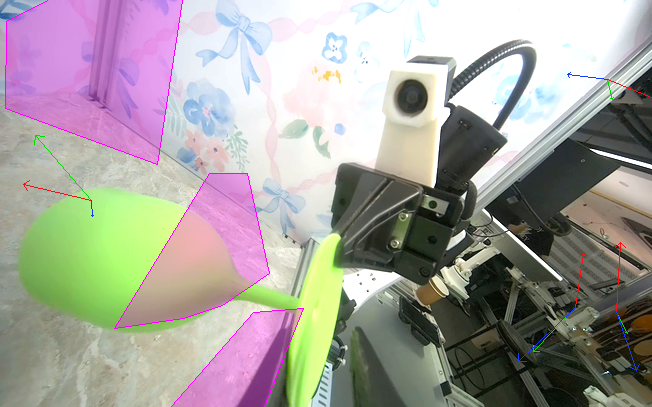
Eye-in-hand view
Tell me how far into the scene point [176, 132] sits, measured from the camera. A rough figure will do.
68 cm.
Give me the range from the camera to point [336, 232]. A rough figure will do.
13 cm.
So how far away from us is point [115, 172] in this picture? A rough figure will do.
50 cm.
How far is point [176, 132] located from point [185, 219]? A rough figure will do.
68 cm.
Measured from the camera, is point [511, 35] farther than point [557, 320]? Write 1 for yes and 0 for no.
0
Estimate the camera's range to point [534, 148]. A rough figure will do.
56 cm.
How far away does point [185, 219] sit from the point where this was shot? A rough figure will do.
14 cm.
